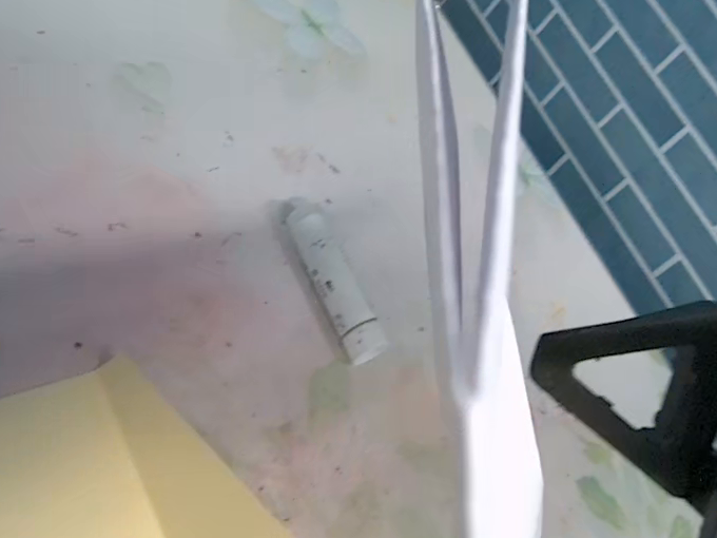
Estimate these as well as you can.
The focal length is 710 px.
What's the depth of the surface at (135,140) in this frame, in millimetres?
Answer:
442
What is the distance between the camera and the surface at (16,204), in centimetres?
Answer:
38
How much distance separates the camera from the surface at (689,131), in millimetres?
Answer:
659
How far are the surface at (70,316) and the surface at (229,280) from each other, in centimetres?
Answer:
9
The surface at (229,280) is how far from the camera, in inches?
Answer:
17
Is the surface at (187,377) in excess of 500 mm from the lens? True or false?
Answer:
False
